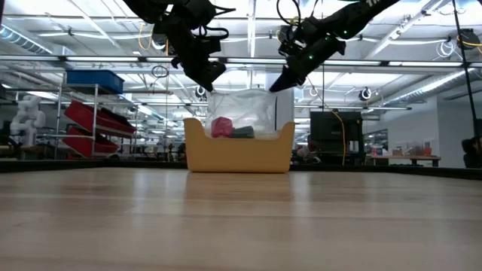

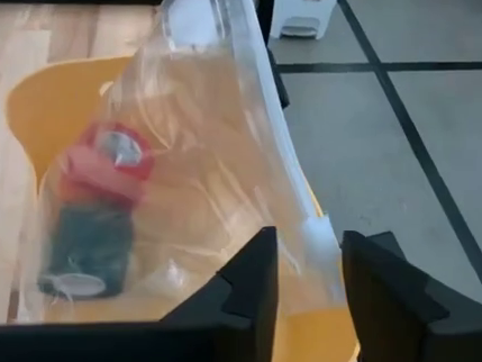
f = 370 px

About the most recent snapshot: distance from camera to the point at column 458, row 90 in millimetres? 1835
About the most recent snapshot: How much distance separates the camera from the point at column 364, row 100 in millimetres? 1730
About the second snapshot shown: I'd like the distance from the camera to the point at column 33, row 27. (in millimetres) 495
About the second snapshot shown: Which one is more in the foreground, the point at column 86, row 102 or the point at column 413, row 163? point at column 86, row 102
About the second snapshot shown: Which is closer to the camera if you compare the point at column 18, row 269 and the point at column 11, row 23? point at column 18, row 269
